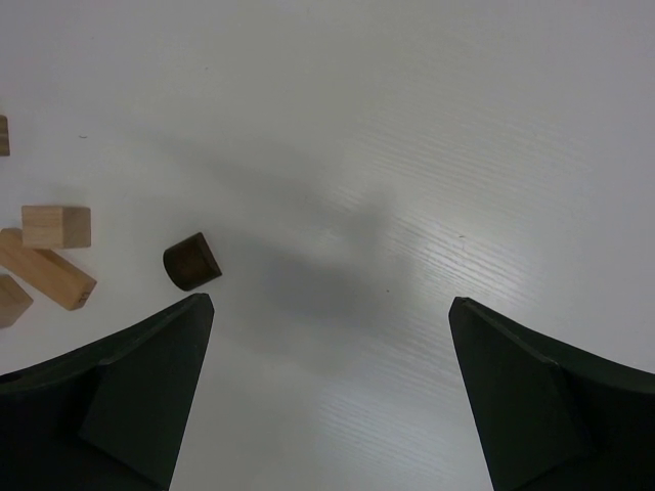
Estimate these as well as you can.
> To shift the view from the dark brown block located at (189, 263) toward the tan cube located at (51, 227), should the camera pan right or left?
left
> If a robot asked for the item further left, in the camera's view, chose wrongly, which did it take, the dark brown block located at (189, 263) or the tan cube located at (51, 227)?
the dark brown block
